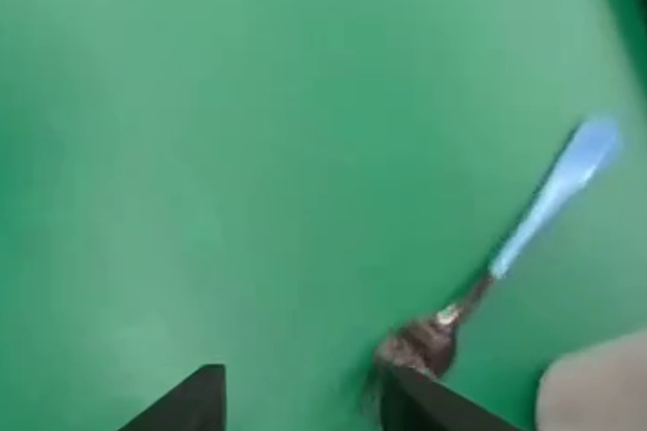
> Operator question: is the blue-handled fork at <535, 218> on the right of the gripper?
Yes.
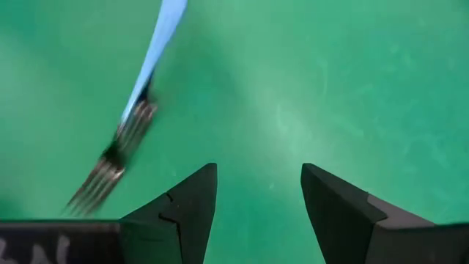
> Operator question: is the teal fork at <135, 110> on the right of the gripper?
No.
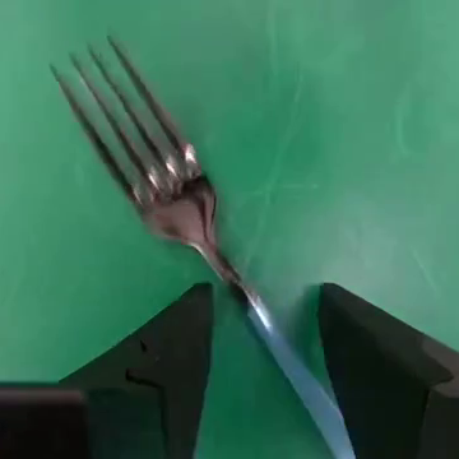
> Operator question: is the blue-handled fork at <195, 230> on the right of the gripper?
No.
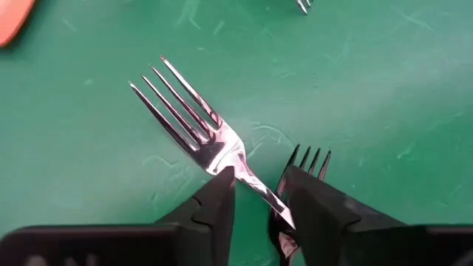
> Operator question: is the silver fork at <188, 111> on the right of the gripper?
No.
